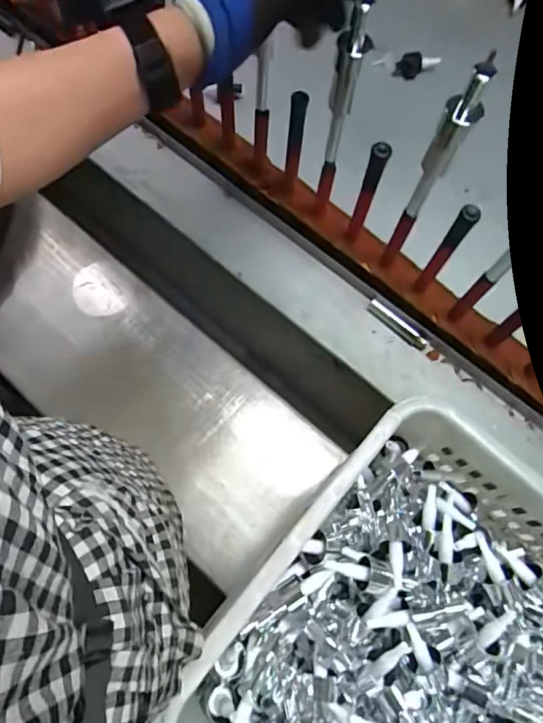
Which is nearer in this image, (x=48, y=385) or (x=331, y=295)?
(x=331, y=295)

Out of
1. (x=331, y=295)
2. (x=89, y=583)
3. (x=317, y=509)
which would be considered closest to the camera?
(x=89, y=583)

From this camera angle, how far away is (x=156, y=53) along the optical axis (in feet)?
1.10

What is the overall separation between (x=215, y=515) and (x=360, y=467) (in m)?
0.31

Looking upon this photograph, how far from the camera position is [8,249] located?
2.575ft

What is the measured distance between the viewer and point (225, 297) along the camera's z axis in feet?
2.30

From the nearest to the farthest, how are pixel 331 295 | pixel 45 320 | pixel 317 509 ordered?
1. pixel 317 509
2. pixel 331 295
3. pixel 45 320

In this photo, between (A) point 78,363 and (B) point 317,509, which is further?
(A) point 78,363

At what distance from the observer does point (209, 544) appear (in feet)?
2.06

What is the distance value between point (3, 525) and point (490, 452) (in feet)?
1.26

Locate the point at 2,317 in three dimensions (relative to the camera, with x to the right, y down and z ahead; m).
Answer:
(-0.420, -0.069, 0.741)

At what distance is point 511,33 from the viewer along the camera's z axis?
2.733 ft

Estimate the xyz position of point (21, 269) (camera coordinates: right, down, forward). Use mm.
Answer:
(-408, -151, 777)

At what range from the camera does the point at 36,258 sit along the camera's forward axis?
2.559 ft

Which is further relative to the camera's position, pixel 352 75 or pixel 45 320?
pixel 45 320

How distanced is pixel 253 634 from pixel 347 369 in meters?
0.29

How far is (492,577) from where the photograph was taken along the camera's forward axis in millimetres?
428

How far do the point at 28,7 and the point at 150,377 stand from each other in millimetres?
578

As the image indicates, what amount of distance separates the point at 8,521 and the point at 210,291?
55.0 cm

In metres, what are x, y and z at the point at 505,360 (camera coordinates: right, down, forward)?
(0.268, -0.001, 0.546)

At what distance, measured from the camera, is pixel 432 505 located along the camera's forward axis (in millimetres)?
454

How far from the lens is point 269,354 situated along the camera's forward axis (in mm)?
702

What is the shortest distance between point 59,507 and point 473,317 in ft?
1.52
